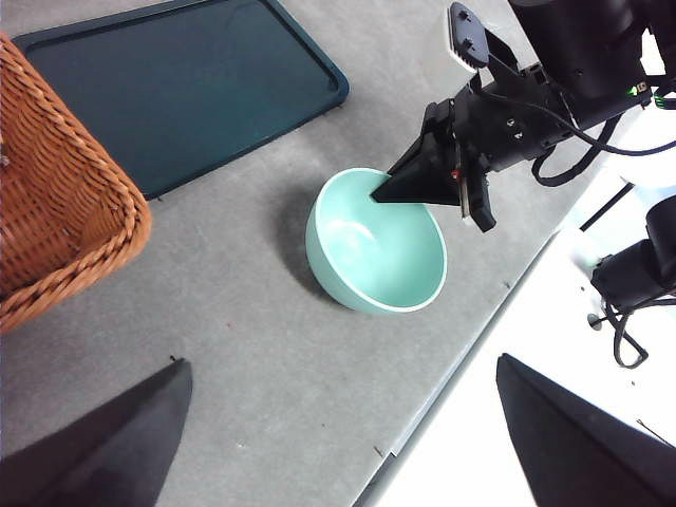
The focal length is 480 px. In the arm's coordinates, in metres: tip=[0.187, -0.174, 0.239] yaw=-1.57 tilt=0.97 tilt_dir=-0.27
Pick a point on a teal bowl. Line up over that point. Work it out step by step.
Teal bowl: pixel (376, 256)
Spot straight below the gripper: (222, 483)
Offset right in the image ≈ 0.107 m
Offset up in the image ≈ 0.182 m
Image right, in the arm's axes = (cos(yaw), sin(yaw)) = (cos(-1.57), sin(-1.57)) = (0.001, -1.000)
Image up, in the arm's axes = (-sin(yaw), cos(yaw)) = (1.000, 0.001)
Move = offset right · image right + offset up · image up = 0.107 · (0.001, -1.000) + 0.182 · (1.000, 0.001) = (0.182, -0.107) m
Target = tip + move = (0.187, -0.174) + (0.182, -0.107) = (0.369, -0.281) m
Distance to move = √(0.182² + (-0.107)²) = 0.211 m
Lined up to begin with (within 0.02 m)? 0.211 ≥ 0.02, so no
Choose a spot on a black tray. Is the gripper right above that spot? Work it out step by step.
Black tray: pixel (182, 85)
Spot straight below the gripper: (222, 483)
Offset right in the image ≈ -0.078 m
Offset up in the image ≈ 0.307 m
Image right, in the arm's axes = (cos(yaw), sin(yaw)) = (cos(-1.57), sin(-1.57)) = (0.001, -1.000)
Image up, in the arm's axes = (-sin(yaw), cos(yaw)) = (1.000, 0.001)
Move = offset right · image right + offset up · image up = -0.078 · (0.001, -1.000) + 0.307 · (1.000, 0.001) = (0.307, 0.078) m
Target = tip + move = (0.187, -0.174) + (0.307, 0.078) = (0.494, -0.096) m
Distance to move = √(0.307² + 0.078²) = 0.317 m
Lined up (within 0.02 m)? 0.317 ≥ 0.02, so no
